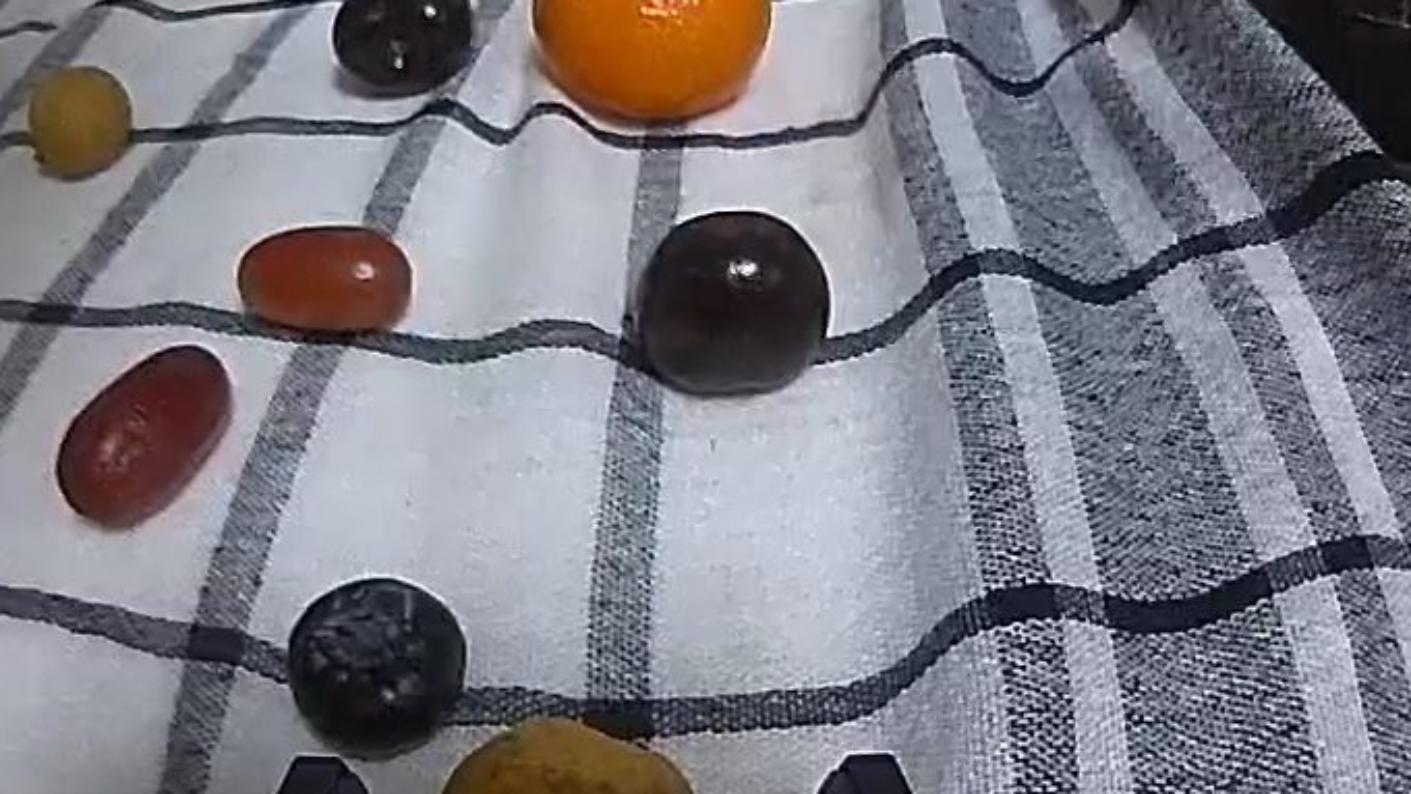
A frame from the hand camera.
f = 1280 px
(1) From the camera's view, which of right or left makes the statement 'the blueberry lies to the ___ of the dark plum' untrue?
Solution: right
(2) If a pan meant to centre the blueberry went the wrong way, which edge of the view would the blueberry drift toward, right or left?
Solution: left
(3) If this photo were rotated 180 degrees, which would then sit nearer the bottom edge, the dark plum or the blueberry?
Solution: the dark plum
